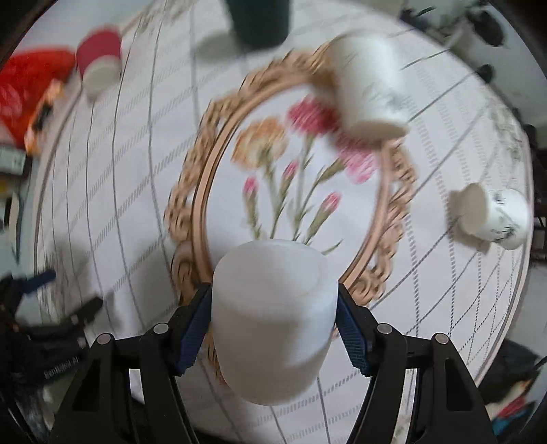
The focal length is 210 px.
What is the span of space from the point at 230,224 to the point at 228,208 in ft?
0.044

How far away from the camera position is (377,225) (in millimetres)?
171

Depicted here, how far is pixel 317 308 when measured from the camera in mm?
84

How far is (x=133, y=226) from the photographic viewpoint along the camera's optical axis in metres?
0.180

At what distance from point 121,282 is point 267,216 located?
0.174 m

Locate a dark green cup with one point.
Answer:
[256, 20]

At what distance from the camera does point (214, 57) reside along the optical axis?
7.01 inches

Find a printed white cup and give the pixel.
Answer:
[492, 218]

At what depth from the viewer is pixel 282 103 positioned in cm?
17.5

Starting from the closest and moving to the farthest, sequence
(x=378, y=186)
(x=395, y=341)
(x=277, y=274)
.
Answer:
1. (x=395, y=341)
2. (x=277, y=274)
3. (x=378, y=186)

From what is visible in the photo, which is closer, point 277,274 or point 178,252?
point 277,274

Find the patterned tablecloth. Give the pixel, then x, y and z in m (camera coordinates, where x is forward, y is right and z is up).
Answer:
(136, 178), at (0.180, -0.140, 0.055)

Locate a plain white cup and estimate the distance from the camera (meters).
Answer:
(271, 317), 0.079 meters

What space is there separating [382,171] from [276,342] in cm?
16.9

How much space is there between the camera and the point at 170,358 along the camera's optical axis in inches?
2.37

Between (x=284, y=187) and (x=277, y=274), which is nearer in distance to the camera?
(x=277, y=274)

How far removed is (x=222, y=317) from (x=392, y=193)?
174 millimetres

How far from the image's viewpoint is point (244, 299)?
8.5cm

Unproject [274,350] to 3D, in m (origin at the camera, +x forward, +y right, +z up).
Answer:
(0.081, 0.001, -0.052)

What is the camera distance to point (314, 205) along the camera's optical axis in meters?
0.174

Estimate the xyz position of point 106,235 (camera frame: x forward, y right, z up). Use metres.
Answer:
(0.182, -0.185, -0.005)
